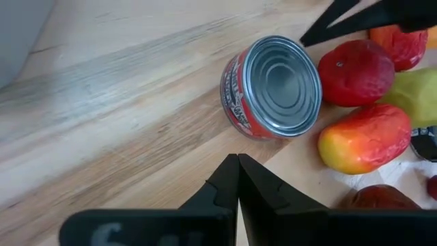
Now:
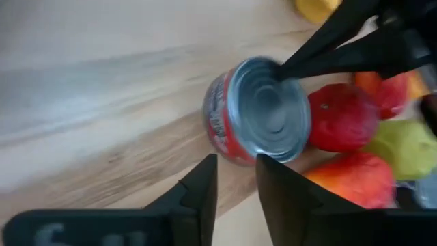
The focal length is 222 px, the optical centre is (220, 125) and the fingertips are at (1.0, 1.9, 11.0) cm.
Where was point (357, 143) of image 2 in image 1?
[374, 95]
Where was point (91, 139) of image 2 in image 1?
[142, 115]
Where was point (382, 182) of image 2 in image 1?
[400, 129]
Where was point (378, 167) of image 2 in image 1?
[396, 115]
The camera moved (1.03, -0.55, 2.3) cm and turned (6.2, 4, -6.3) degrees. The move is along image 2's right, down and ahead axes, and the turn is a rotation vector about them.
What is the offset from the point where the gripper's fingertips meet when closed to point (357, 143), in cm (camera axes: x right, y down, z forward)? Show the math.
In image 1: (374, 95)
Lens distortion: small
With the camera's turn undone = (374, 95) rotated by (-6.2, -4, 6.3) degrees = (352, 135)
Disparity in y = 135 - 143 = -8 px, too small to triangulate
Depth ≈ 19.0 cm
Right of the camera ≈ 11.9 cm
Down from the camera ≈ 1.6 cm
Offset = (right, down, depth) - fingertips = (11.9, 1.6, 19.0) - (1.0, 1.9, 11.0) = (10.9, -0.3, 8.0) cm
Would closing now pinch that exact spot? no
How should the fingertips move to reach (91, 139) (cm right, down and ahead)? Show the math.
In image 1: (142, 115)
Lens distortion: small
With the camera's turn undone = (142, 115) rotated by (-6.2, -4, 6.3) degrees = (125, 129)
Disparity in x = 125 - 91 = 34 px
Pixels from centre = 125 - 220 = -95 px
Depth = (focal length * move right - pixels from centre * move ahead) / disparity = (222 * 1.03 - (-95) * 2.3) / 34 = (228.66 - (-218.5)) / 34 = 447.16 / 34 = 13.2 cm
Right of the camera = (x - centre x) * depth / focal length = (91 - 220) * 13.2 / 222 = -7.7 cm
Down from the camera = (y - centre y) * depth / focal length = (139 - 125) * 13.2 / 222 = 0.8 cm
Offset = (right, down, depth) - fingertips = (-7.7, 0.8, 13.2) - (1.0, 1.9, 11.0) = (-8.7, -1.1, 2.2) cm
Would closing now pinch that exact spot? no
